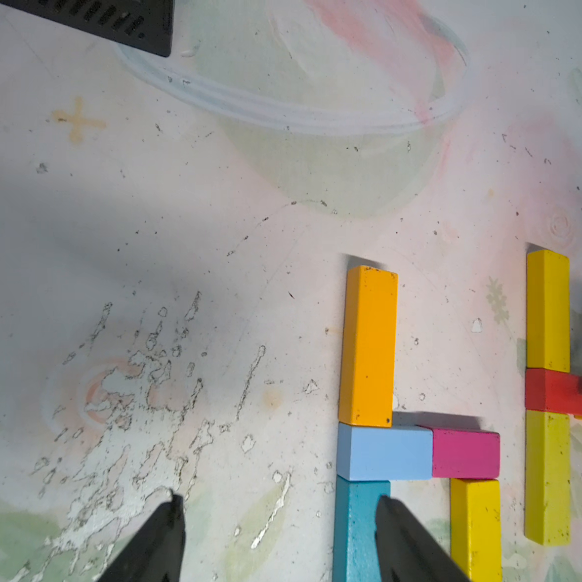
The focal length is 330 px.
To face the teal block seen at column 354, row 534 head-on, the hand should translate four centimetres right and ten centimetres down.
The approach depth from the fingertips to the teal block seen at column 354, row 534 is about five centimetres.
